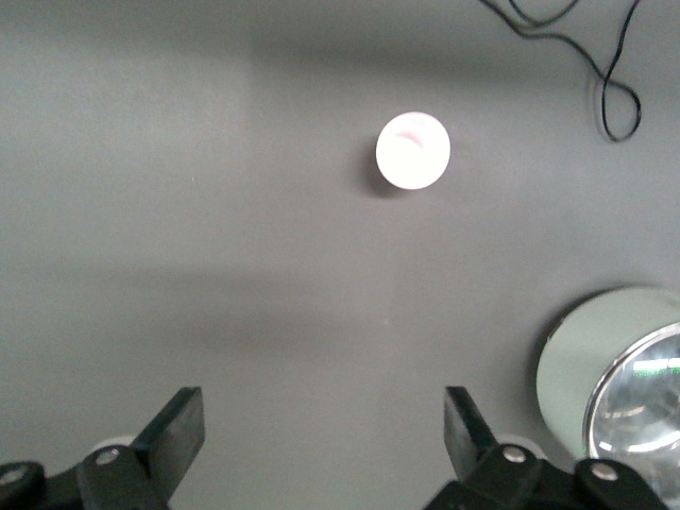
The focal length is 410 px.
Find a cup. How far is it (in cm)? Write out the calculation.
Location: (413, 151)
Opposite edges: (412, 112), (412, 189)
Size in pixels = 189 - 112 = 77 px
Real size ≈ 8.5 cm
Distance = focal length · real size / size in pixels = 410 · 8.5 / 77 = 45.3 cm
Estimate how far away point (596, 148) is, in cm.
50.5
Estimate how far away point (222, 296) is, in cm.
54.3
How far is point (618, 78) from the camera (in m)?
0.490
